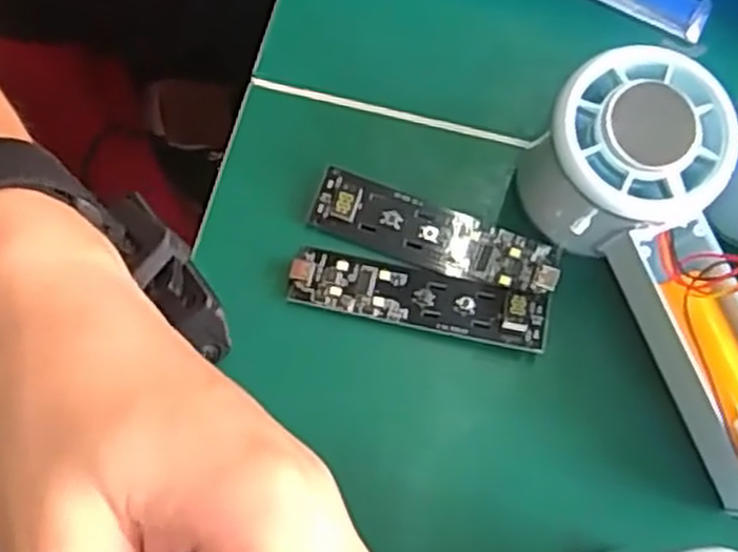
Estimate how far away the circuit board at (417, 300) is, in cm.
29.9
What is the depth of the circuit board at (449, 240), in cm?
30.5
